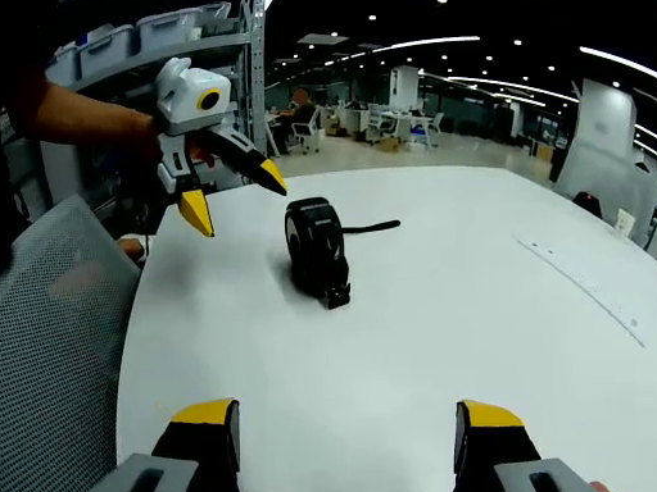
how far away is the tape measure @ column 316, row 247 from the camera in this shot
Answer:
About 25 cm.
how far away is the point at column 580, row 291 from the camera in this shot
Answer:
About 27 cm.
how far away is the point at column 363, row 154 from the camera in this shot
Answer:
About 402 cm.
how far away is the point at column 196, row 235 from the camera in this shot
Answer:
About 41 cm.
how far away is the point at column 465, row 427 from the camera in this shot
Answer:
About 7 cm.
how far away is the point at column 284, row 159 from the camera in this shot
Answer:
About 384 cm.
